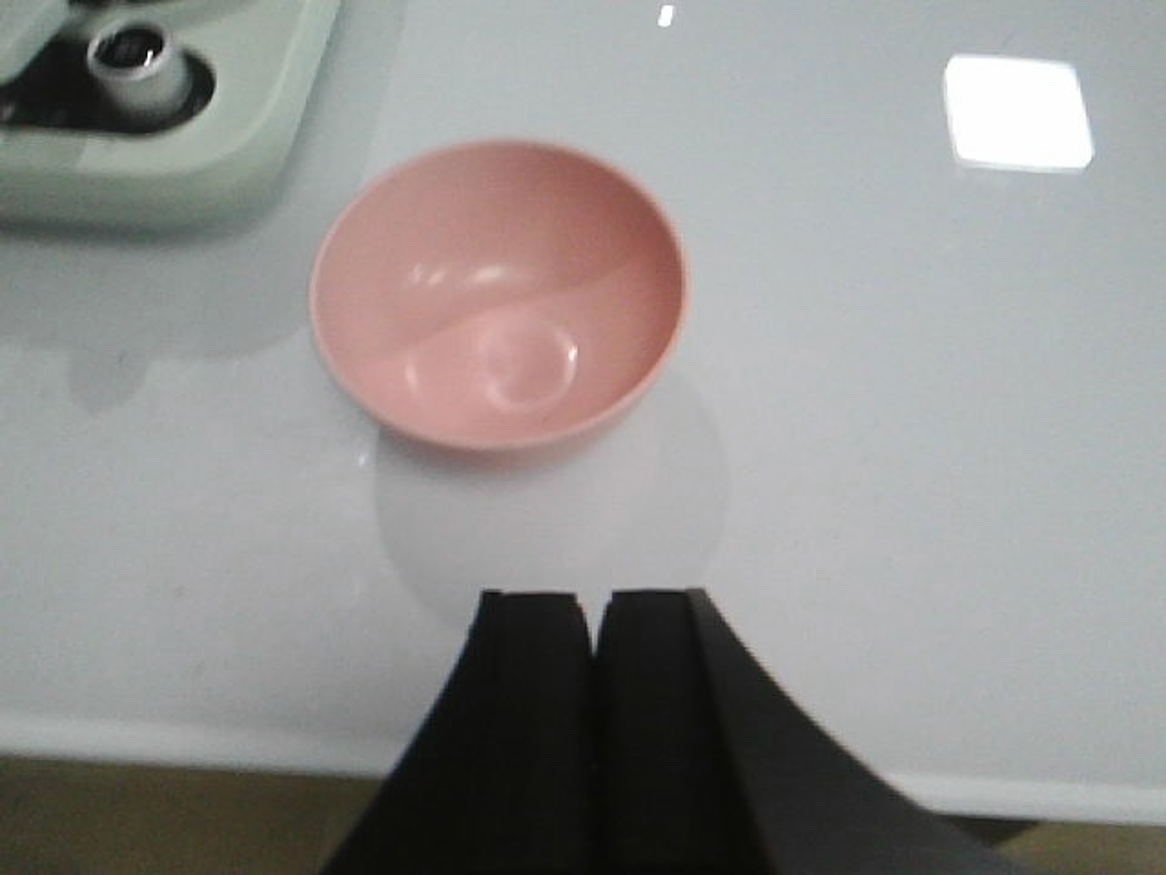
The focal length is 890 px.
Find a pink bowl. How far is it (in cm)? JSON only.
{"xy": [500, 283], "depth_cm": 37.9}
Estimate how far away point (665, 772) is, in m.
0.08
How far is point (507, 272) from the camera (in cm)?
38.0
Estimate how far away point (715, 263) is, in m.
0.40
